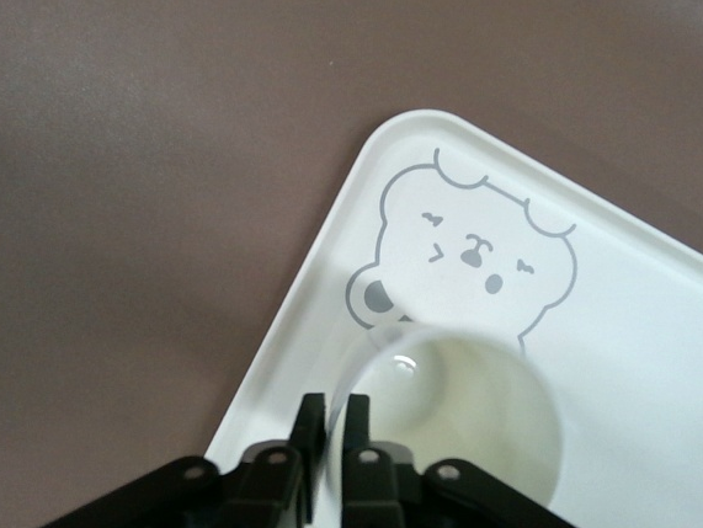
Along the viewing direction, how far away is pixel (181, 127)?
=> 0.218 metres
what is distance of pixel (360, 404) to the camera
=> 0.154 metres
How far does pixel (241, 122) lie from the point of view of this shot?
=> 0.220 metres
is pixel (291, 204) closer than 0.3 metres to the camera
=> yes
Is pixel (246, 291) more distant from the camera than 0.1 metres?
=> yes
